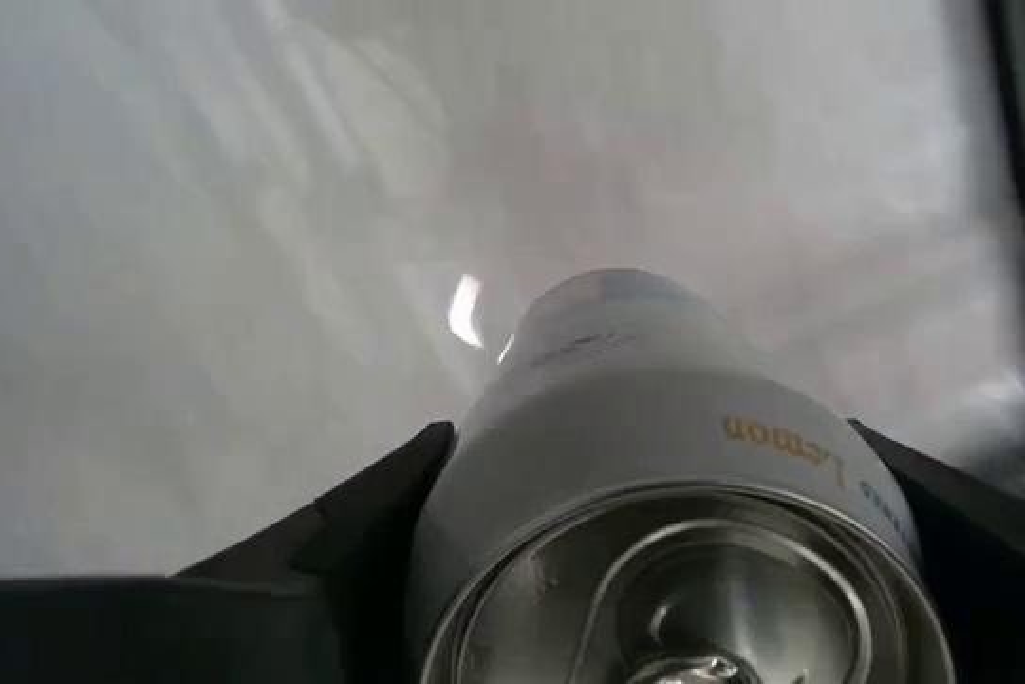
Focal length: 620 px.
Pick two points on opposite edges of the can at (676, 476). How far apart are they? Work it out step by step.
Real span ≈ 5.7 cm
Opposite edges: (441, 476), (891, 476)
Apparent span = 891 - 441 = 450 px
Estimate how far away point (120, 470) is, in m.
0.299
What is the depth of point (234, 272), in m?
0.285
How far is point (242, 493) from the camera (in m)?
0.313
